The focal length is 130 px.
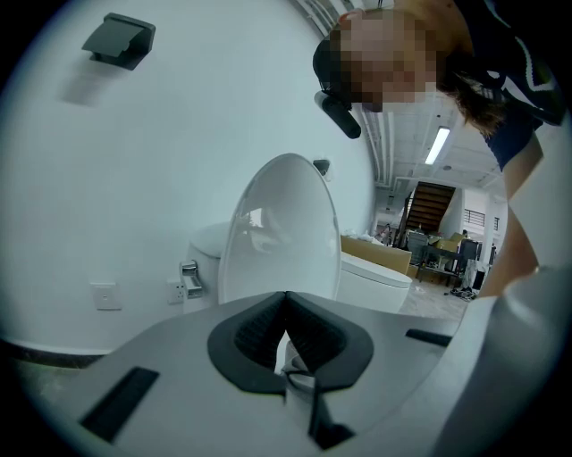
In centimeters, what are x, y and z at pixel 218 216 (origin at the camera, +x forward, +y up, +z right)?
(48.2, 3.5, -25.2)

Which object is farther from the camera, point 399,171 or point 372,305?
point 399,171

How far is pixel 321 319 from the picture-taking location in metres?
0.066

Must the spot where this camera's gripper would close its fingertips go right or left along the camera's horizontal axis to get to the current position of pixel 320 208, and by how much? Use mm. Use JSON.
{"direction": "right", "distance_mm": 89}

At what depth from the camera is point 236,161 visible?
0.492 metres

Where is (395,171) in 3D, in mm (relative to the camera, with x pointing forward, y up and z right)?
(3264, 1633, 3327)

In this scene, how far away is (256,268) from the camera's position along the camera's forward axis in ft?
0.681

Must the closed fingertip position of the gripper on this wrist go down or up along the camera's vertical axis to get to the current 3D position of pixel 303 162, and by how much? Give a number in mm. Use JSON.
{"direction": "up", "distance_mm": 204}

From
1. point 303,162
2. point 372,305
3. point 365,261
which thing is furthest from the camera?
point 365,261

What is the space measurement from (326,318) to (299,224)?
25.0cm

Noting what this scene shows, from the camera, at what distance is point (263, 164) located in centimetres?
59.1

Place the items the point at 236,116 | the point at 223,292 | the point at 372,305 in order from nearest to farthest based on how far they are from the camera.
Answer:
the point at 223,292 < the point at 236,116 < the point at 372,305

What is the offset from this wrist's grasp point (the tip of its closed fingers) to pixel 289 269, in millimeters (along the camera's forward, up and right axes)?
(168, -39, 0)

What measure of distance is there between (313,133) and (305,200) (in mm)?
802

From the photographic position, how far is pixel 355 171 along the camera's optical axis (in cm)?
172.6

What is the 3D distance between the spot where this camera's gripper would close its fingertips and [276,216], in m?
0.161

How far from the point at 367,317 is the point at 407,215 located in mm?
5813

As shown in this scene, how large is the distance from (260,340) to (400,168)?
474.3 cm

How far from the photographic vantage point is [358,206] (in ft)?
7.269

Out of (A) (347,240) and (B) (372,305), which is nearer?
(B) (372,305)

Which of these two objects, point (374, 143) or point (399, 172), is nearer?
point (374, 143)

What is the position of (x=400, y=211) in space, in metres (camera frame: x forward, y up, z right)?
(3.998, 0.496, 4.162)

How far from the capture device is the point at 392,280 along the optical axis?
0.707m

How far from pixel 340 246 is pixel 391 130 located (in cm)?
274.2

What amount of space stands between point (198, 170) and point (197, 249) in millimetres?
334

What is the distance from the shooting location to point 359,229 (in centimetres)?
267.5

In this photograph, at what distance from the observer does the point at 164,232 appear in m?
0.337
